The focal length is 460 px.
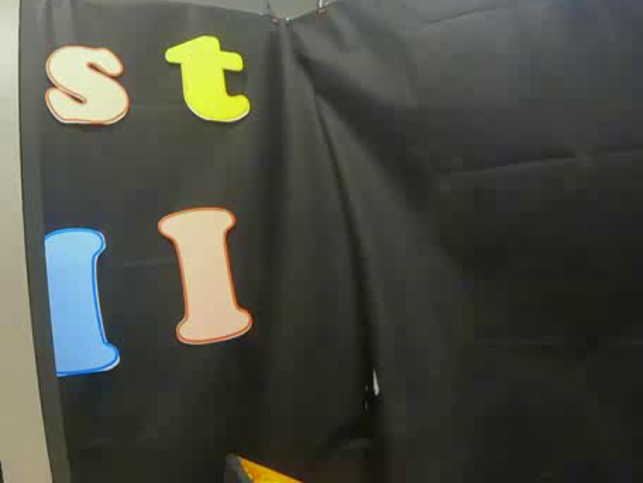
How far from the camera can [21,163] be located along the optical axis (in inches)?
11.67

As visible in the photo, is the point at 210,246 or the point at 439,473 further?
the point at 210,246

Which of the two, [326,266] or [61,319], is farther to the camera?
[326,266]

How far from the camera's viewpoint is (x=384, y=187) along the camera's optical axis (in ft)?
3.152

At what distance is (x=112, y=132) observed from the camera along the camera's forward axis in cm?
101.0

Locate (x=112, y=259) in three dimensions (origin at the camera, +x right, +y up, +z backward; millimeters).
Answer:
(-473, -43, -942)

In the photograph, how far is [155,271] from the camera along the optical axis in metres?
1.005

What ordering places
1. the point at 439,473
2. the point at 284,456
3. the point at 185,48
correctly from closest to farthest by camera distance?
the point at 439,473
the point at 284,456
the point at 185,48

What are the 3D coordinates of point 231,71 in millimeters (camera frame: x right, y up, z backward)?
(-225, 582, -1271)

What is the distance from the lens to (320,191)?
1.053 meters

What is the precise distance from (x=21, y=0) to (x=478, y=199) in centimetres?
79.6

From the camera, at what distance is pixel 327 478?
0.900 metres

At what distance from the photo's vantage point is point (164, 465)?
0.928 meters

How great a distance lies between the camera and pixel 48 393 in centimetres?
29.5

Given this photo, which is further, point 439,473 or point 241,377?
point 241,377

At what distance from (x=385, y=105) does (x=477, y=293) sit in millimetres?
481

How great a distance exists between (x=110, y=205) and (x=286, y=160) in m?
0.453

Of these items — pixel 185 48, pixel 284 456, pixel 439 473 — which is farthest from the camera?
pixel 185 48

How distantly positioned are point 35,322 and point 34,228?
0.088 metres

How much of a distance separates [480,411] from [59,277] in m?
0.930

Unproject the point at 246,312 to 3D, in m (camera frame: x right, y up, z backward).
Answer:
(-0.184, -0.199, -1.096)

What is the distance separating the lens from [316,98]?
3.674 ft

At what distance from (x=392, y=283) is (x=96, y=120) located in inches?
32.62
